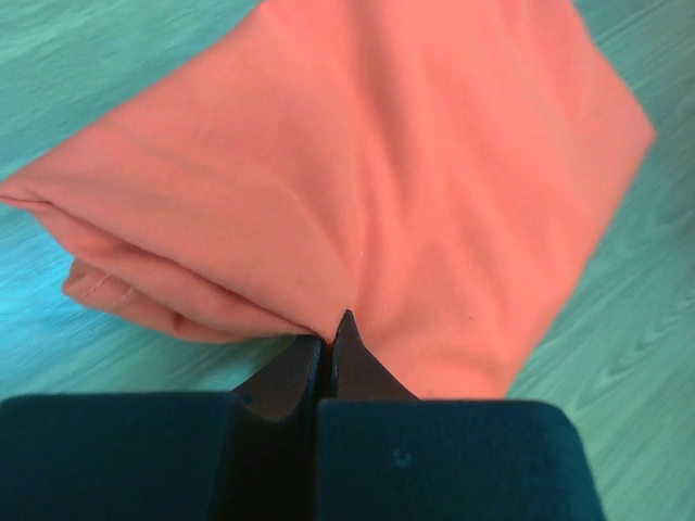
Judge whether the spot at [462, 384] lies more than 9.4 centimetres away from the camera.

yep

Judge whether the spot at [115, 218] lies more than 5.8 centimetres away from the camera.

yep

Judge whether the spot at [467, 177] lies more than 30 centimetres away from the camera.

nope

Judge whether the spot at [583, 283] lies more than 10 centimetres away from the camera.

yep

